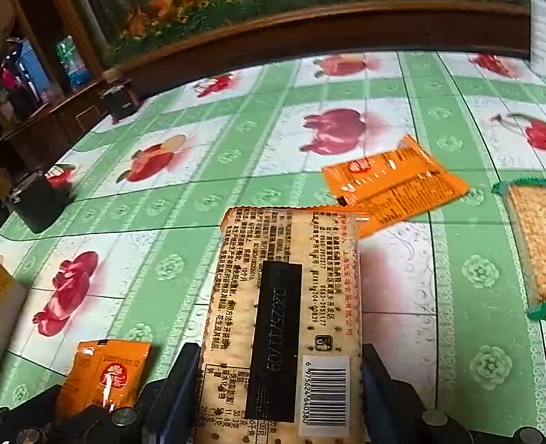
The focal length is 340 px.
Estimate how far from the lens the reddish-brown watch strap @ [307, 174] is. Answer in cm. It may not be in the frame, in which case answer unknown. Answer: unknown
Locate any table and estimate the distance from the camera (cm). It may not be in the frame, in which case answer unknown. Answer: [448, 143], 26cm
